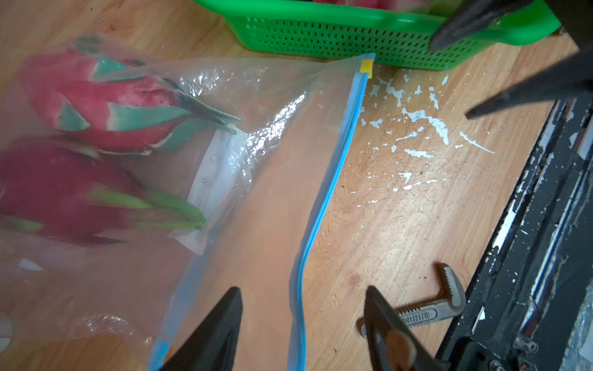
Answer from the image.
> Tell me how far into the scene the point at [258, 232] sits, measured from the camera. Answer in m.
Around 0.245 metres.
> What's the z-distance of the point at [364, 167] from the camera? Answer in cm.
Depth: 26.0 centimetres.
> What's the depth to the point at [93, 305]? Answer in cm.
I'd say 22.9 centimetres.
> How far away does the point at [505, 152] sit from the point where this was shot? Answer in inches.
It's roughly 10.5 inches from the lens.
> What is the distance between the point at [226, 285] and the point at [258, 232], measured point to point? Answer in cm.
I get 6.5 centimetres.
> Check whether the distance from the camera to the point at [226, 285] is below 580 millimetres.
Yes.
